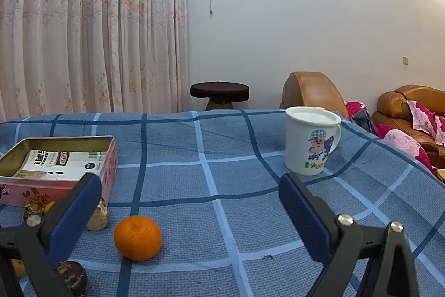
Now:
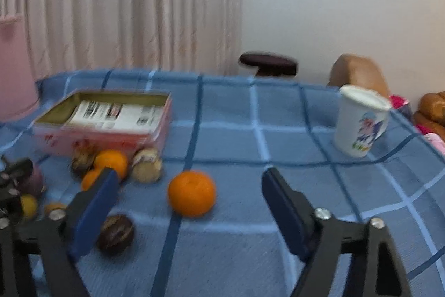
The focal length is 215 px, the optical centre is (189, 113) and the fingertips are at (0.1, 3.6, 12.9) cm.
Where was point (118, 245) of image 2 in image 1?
[73, 290]
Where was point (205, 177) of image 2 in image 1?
[149, 221]
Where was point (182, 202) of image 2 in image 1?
[128, 247]
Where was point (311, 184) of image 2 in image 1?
[263, 212]
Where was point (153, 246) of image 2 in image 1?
[107, 290]
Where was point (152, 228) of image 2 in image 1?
[104, 274]
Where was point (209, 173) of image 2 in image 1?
[155, 215]
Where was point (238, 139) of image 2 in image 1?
[185, 176]
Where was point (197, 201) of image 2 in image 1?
[143, 245]
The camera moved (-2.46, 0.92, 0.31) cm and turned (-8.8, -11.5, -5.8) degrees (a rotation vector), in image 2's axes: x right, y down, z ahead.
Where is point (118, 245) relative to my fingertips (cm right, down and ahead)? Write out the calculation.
Same point in image 1: (73, 290)
Lens distortion: too large to triangulate
Depth by eye ≈ 13.7 cm
Right of the camera ≈ -5.5 cm
Down from the camera ≈ 10.2 cm
Offset = (right, down, depth) - fingertips = (-5.5, 10.2, 13.7) - (0.1, 3.6, 12.9) = (-5.6, 6.6, 0.8) cm
Would the fingertips close on that exact spot? no
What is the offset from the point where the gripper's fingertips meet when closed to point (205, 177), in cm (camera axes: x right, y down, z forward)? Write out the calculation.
Same point in image 1: (149, 221)
Lens distortion: too large to triangulate
Depth by eye ≈ 20.2 cm
Right of the camera ≈ 1.6 cm
Down from the camera ≈ 6.2 cm
Offset = (right, down, depth) - fingertips = (1.6, 6.2, 20.2) - (0.1, 3.6, 12.9) = (1.5, 2.6, 7.3) cm
Would the fingertips close on that exact spot? no
